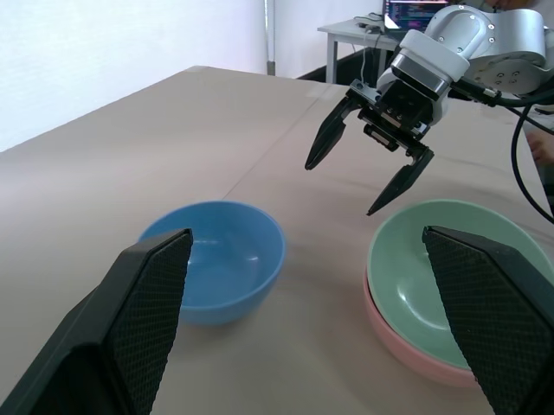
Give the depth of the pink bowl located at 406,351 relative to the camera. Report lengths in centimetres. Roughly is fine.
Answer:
23 cm
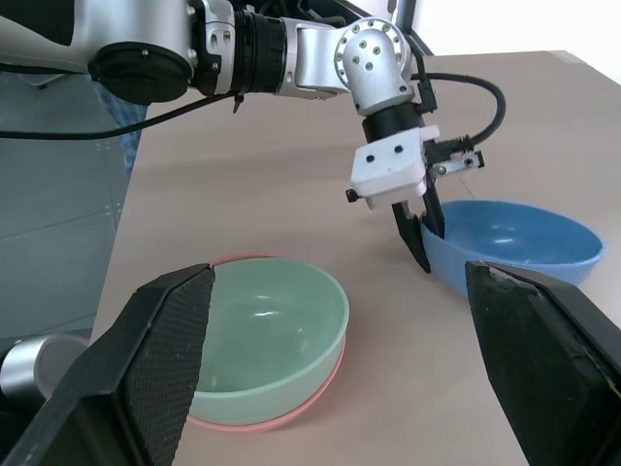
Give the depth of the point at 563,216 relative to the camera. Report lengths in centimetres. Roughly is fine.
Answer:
34 cm
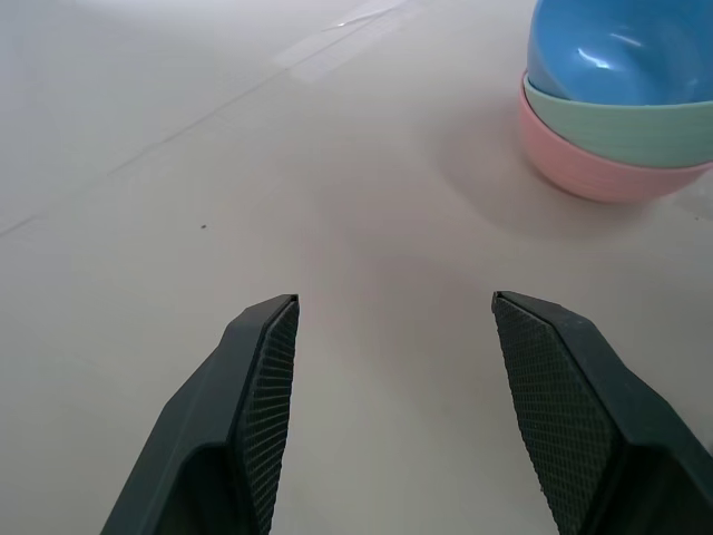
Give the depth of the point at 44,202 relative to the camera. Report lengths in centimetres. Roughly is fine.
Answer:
31 cm
